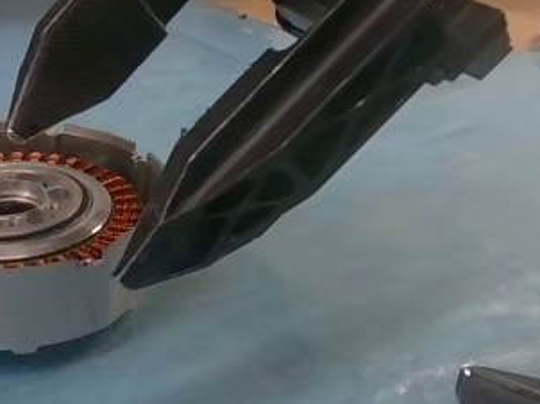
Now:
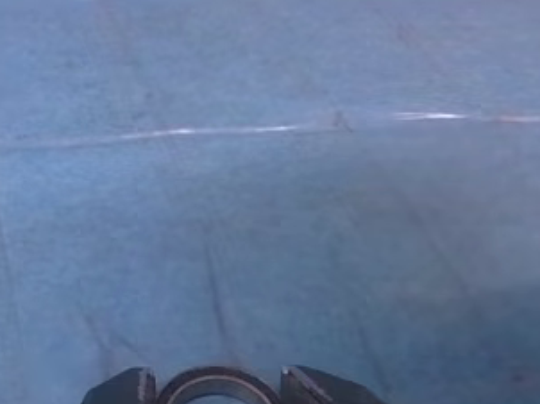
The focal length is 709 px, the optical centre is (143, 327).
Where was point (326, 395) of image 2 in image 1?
on the gripper
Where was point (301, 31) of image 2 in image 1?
out of view
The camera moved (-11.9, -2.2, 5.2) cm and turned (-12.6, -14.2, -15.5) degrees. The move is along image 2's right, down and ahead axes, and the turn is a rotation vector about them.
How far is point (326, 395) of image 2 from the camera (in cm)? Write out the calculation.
Same point in image 1: it moves with the camera, so can't triangulate
Depth ≈ 9.0 cm
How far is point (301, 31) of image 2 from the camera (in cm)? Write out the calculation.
Same point in image 1: out of view, so can't triangulate
Depth ≈ 18.4 cm
